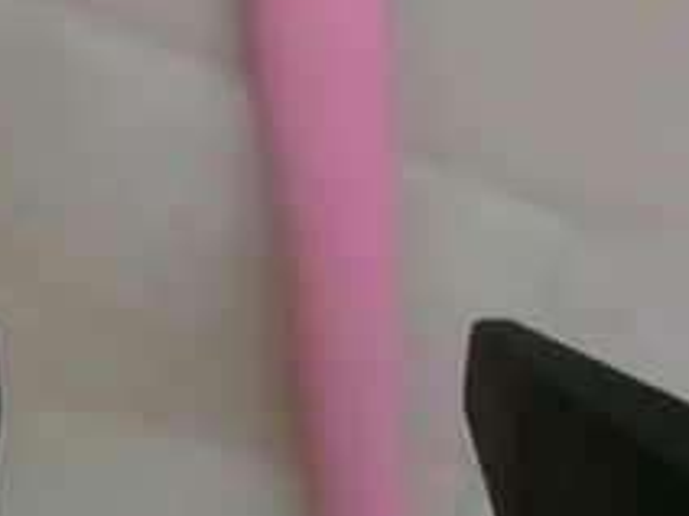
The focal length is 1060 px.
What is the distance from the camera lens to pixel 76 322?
0.444 ft

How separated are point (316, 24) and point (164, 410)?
55 mm

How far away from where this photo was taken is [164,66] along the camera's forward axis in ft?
0.441

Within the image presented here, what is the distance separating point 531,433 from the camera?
0.098 meters

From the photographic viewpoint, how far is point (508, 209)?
0.153 metres

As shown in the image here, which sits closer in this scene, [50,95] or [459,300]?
[50,95]

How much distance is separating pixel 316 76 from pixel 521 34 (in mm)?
32

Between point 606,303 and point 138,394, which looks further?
point 606,303

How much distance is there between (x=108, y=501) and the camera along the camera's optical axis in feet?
0.458

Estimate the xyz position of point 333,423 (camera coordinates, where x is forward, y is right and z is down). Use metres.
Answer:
(0.147, -0.002, 0.022)

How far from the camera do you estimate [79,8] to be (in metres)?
0.130

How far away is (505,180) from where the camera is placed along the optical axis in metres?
0.152

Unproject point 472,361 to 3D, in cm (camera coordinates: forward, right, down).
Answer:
(11.1, 1.2, 1.0)

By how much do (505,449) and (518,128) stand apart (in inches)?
2.40

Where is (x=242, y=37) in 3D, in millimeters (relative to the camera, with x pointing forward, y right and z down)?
(137, -14, -29)

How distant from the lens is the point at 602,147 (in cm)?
15.7

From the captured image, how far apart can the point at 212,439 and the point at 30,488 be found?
25 millimetres

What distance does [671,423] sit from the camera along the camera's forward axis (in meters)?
0.088

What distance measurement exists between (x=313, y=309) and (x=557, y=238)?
0.121 ft

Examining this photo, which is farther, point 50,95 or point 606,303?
point 606,303
